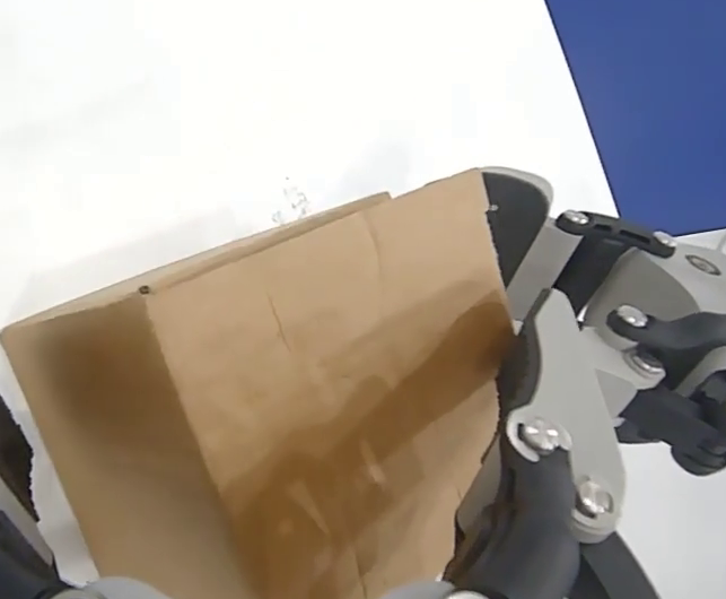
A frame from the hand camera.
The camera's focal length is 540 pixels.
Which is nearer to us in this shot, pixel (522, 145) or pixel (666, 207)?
pixel (522, 145)
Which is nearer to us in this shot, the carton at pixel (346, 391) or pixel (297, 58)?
carton at pixel (346, 391)
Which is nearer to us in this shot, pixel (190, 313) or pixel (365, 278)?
pixel (190, 313)
